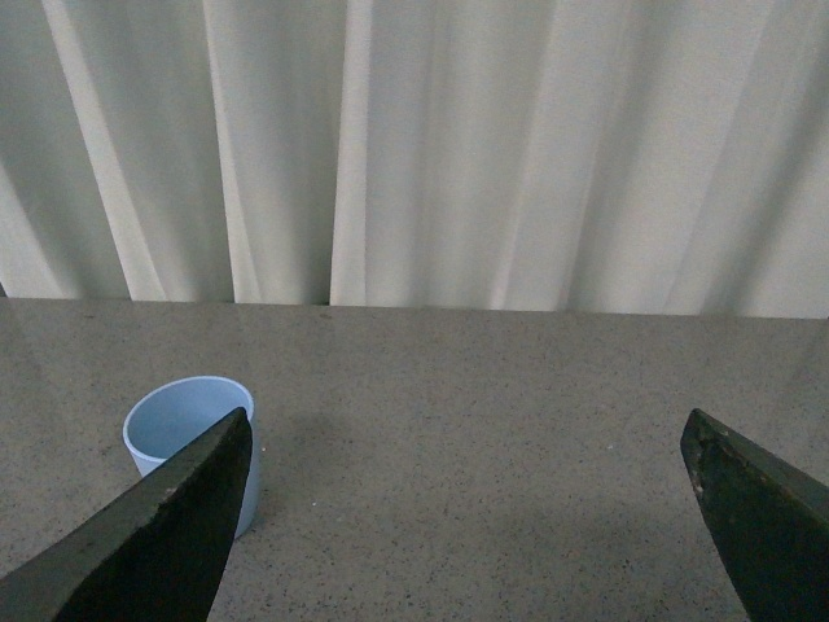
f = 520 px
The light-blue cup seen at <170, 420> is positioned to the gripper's left.
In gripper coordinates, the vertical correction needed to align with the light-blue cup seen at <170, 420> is 17.4 centimeters down.
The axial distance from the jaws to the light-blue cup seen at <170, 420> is 20.1 centimeters.
